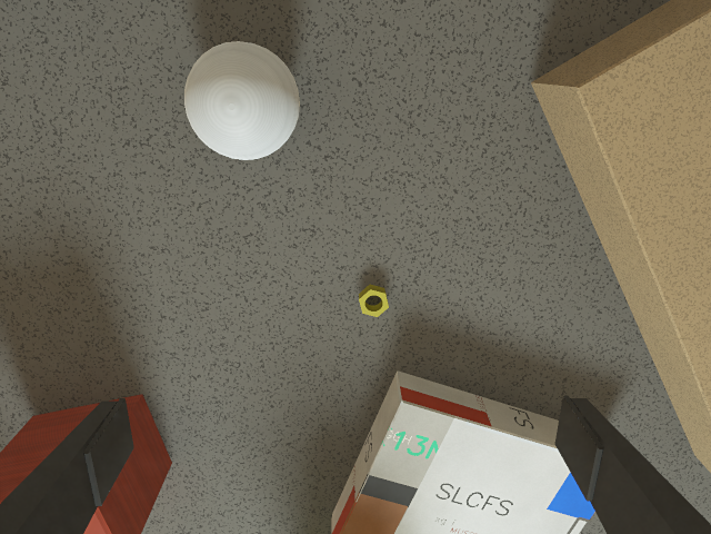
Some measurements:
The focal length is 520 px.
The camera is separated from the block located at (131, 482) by 24.3 cm.
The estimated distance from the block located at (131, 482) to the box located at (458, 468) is 15.5 cm.
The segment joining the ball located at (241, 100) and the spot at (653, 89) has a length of 13.9 cm.
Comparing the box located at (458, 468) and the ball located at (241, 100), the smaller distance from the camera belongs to the ball.
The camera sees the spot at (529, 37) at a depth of 21.3 cm.
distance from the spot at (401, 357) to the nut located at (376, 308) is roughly 3.3 cm
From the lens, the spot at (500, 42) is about 21.3 cm away.
